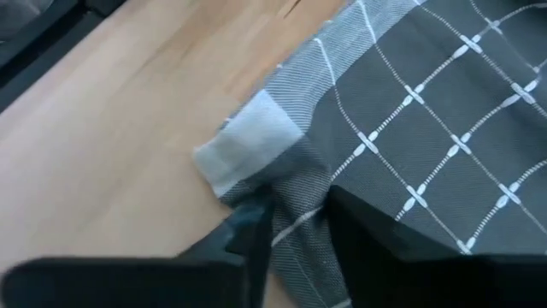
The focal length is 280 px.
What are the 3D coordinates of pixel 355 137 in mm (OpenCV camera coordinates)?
(35, -7, 116)

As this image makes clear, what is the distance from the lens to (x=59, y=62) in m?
0.103

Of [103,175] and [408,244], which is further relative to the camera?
[103,175]

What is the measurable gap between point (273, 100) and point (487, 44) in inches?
4.27

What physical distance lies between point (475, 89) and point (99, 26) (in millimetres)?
165

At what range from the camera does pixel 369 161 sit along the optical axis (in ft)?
0.378

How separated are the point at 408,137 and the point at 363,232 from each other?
62 mm

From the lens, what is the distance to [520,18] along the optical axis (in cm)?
13.8

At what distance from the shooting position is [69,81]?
4.03 inches

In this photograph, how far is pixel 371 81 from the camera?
4.83 inches

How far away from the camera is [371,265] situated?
7.2cm

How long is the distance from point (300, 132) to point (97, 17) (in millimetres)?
93

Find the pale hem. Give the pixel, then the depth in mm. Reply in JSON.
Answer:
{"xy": [248, 140], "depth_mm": 105}

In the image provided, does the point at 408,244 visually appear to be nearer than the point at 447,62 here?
Yes

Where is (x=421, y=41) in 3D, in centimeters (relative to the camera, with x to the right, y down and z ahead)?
(7.0, -5.3, 12.9)

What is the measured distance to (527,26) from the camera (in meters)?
0.138

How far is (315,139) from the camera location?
11.2 centimetres

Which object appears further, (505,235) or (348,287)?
(505,235)
